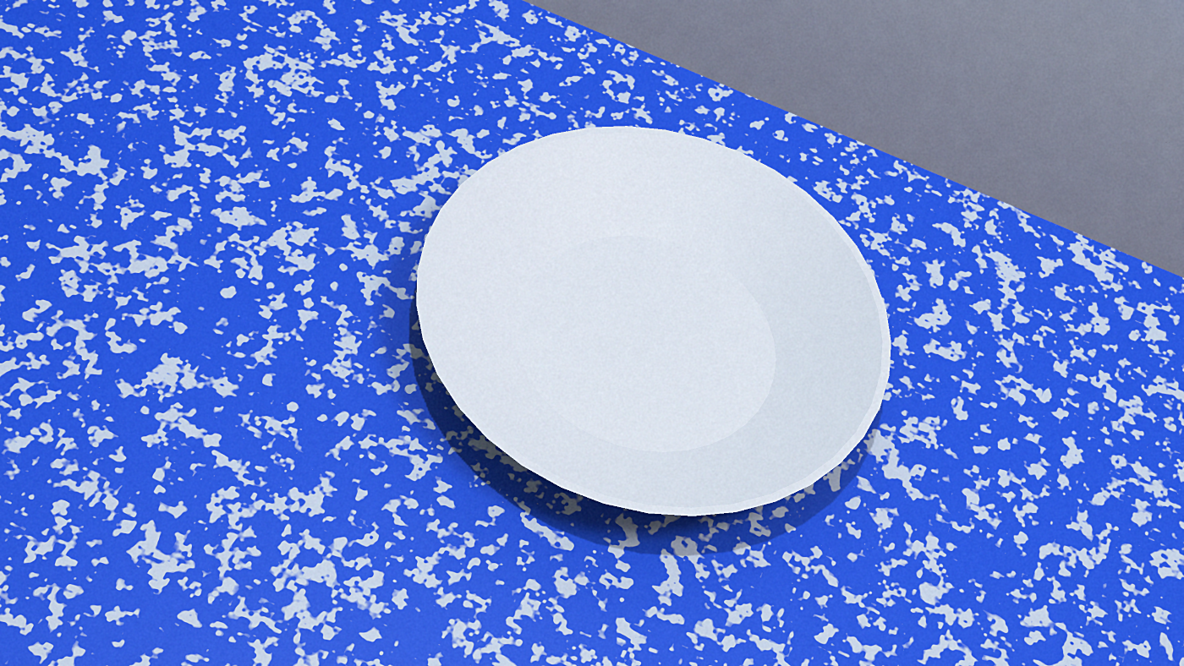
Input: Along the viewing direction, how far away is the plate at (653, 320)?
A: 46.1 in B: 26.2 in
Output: B
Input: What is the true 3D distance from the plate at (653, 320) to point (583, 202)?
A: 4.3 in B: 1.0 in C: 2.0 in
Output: C
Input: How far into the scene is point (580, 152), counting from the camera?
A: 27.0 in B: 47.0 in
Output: A
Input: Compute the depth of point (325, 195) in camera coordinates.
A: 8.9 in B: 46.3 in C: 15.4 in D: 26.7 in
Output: D
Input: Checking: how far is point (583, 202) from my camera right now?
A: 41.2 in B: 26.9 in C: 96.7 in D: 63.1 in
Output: B
